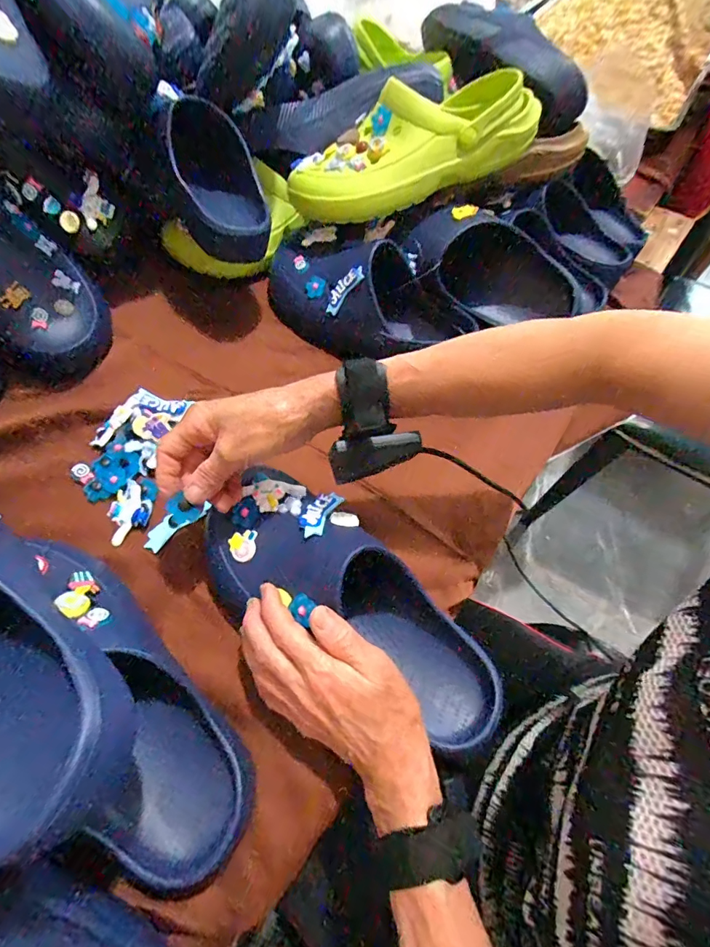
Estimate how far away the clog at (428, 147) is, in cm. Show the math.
Opposite edges: (287, 191), (533, 94)
Real size ≈ 30.4 cm
Apparent size = √((533 - 287)² + (191 - 94)²) = 264 px
Focal length ≈ 440 px
Distance = focal length · real size / apparent size = 440 · 30.4 / 264 = 50.7 cm
